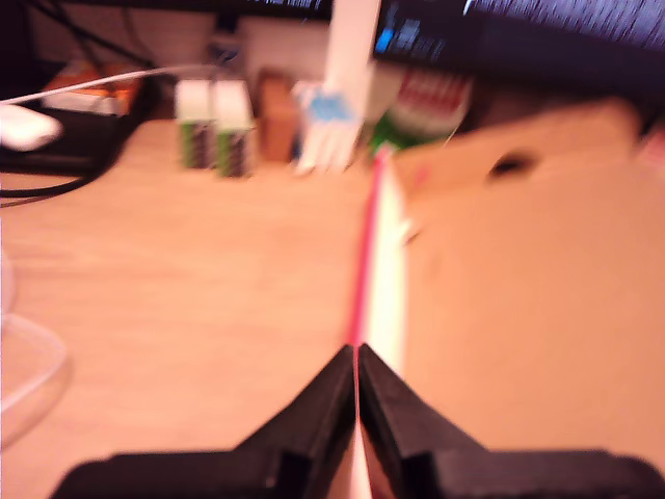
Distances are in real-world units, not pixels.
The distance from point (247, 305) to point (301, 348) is 2.1 in.
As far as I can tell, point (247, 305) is 12.6 in from the camera.
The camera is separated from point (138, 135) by 19.6 in.
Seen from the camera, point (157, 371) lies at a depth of 10.5 in.
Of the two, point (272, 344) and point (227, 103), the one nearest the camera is point (272, 344).
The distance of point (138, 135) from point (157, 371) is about 12.7 in.
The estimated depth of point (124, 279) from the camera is 12.7 in.
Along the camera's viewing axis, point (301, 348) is 11.7 in out.
